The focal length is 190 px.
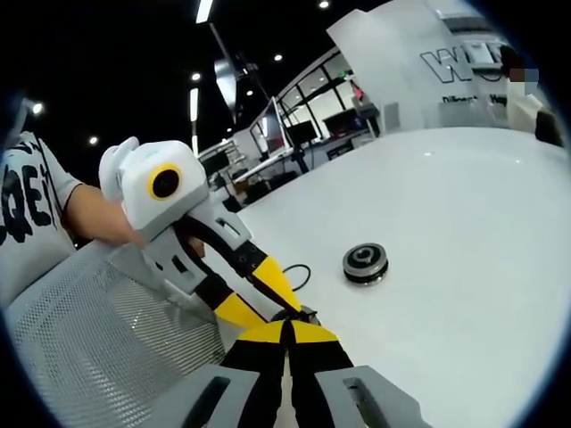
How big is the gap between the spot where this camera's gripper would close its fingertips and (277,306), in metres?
0.056

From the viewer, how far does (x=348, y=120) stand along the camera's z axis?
2.581 meters

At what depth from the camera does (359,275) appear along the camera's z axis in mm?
147

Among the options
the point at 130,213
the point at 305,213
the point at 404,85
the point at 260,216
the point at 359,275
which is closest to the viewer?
the point at 130,213

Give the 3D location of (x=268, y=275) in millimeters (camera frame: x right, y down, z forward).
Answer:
(-14, 36, 137)

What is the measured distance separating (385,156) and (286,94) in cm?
401.6

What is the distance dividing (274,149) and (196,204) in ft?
2.553

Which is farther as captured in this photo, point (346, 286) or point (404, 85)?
point (404, 85)

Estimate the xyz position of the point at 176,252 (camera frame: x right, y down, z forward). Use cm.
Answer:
(-8.7, 2.0, 12.9)

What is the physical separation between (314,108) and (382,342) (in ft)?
13.338

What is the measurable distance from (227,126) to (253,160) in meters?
1.121

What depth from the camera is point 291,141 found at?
73.4 cm

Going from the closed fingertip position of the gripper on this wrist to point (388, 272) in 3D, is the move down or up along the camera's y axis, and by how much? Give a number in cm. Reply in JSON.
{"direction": "up", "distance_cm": 2.1}

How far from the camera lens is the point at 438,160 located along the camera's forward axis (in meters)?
0.320

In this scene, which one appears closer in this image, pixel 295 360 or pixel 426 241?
pixel 295 360

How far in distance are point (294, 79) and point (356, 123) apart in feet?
5.882

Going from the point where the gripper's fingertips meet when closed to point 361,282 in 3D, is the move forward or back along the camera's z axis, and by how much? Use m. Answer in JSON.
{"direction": "forward", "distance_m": 0.024}

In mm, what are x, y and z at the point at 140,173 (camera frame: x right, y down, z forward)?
(-95, -35, 92)

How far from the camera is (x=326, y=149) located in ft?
6.203

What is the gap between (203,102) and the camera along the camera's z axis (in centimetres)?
258.9

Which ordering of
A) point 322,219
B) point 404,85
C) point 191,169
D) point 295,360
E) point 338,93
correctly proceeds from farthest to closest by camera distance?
point 338,93, point 404,85, point 322,219, point 191,169, point 295,360

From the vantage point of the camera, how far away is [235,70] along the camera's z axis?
0.460 m

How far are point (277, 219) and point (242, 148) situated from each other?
4619 millimetres

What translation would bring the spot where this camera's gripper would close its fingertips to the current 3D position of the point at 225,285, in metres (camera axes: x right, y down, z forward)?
(-0.048, -0.020, -0.001)

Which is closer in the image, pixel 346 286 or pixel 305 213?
pixel 346 286

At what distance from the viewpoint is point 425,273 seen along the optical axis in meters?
0.128

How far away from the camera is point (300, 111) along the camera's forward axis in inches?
139.30
